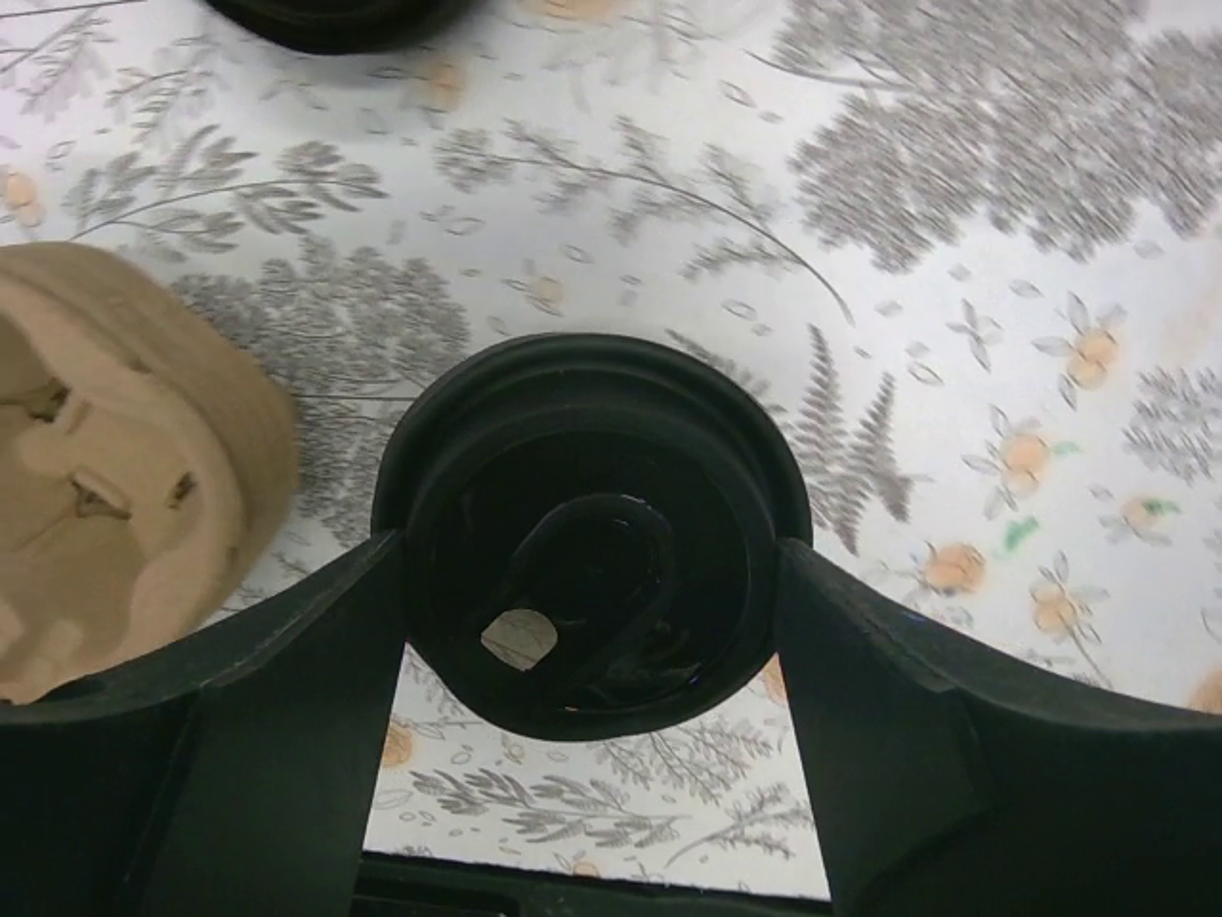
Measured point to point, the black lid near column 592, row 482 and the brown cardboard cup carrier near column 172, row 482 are 16 centimeters apart.
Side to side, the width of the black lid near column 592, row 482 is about 8 centimeters.
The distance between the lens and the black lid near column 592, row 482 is 14 centimeters.
